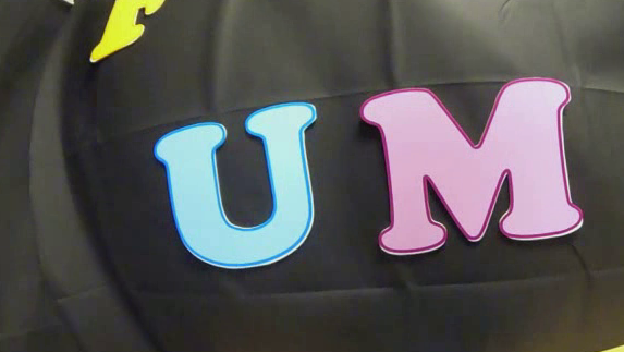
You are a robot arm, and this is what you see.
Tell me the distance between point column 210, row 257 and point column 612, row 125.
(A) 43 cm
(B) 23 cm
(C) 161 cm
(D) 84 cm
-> D
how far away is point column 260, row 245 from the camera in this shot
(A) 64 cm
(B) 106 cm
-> A
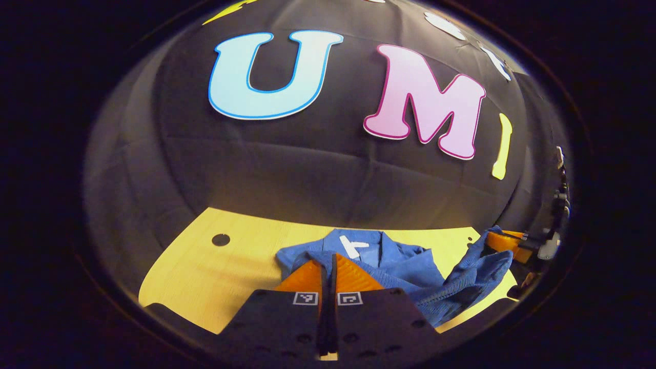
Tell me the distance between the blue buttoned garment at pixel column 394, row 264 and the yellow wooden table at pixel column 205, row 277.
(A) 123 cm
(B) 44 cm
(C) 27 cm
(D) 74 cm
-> B
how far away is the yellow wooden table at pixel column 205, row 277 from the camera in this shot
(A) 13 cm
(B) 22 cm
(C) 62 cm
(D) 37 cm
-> B
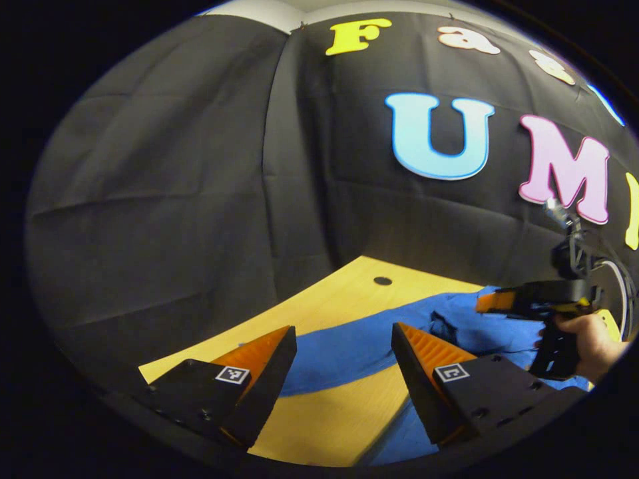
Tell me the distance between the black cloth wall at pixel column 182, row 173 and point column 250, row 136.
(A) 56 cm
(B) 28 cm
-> B
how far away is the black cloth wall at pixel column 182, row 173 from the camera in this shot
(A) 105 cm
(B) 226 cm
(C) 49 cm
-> C
